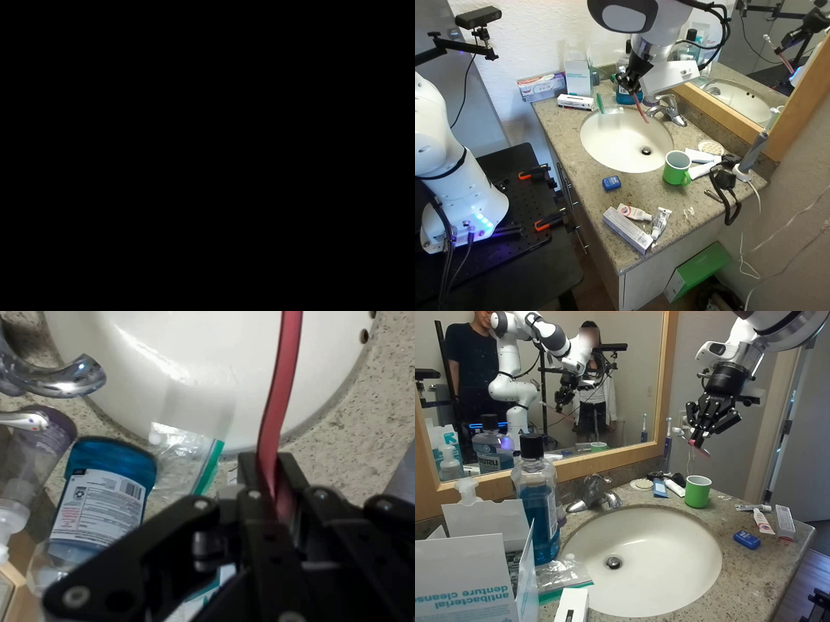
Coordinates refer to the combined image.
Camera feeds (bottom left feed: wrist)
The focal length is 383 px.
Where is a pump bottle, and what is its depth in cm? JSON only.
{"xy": [32, 455], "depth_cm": 47.0}
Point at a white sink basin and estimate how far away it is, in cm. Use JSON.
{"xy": [196, 315], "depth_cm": 51.2}
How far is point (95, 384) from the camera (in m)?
0.37
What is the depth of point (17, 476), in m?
0.45
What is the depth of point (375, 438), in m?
0.50
